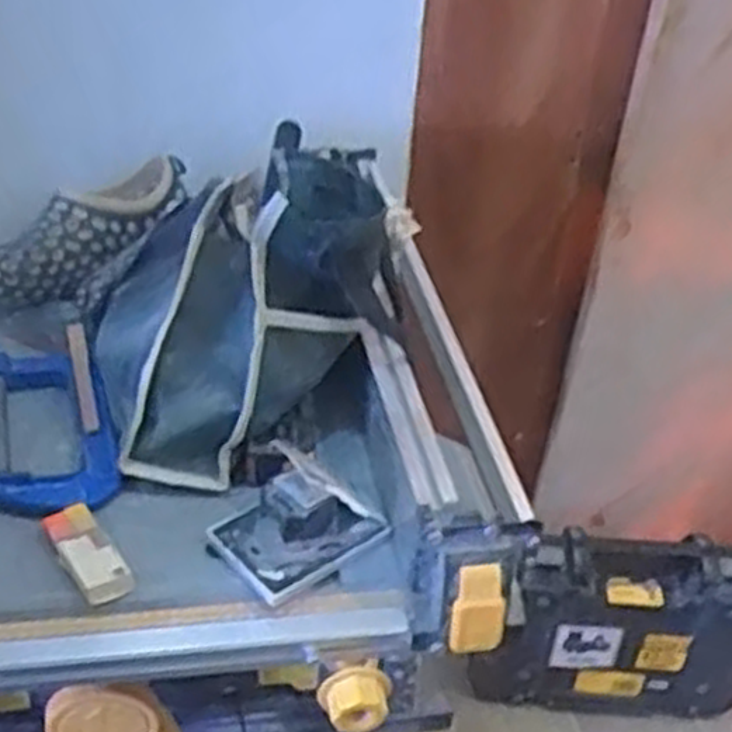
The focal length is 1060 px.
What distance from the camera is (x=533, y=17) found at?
123.8cm

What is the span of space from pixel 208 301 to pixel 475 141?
2.009 feet

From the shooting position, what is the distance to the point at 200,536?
31.69 inches

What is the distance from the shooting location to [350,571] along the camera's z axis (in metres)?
0.792

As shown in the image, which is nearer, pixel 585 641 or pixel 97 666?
pixel 97 666

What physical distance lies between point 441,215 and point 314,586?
720 millimetres

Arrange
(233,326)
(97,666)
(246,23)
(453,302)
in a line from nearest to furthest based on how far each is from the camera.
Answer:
1. (97,666)
2. (233,326)
3. (246,23)
4. (453,302)

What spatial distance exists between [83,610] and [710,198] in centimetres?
98.1

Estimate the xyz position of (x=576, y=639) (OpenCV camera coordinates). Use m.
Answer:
(0.312, 0.410, 1.573)

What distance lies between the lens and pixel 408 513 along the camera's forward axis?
0.806 m

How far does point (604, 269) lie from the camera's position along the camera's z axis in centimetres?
142.2

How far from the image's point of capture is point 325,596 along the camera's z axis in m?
0.779

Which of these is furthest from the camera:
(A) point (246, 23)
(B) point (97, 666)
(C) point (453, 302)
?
(C) point (453, 302)

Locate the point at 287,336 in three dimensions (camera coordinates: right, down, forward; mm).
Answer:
(-62, -21, 831)

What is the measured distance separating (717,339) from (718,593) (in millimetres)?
357

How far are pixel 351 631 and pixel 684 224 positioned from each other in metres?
0.851

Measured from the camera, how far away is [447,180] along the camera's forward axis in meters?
1.361

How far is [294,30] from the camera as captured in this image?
128.0 cm

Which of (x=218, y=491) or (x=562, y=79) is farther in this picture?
(x=562, y=79)

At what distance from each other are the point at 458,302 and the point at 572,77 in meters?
0.323

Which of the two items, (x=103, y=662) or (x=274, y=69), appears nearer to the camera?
(x=103, y=662)

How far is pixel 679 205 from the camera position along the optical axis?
4.576ft

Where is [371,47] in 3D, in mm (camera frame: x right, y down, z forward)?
(2, -359, 1282)
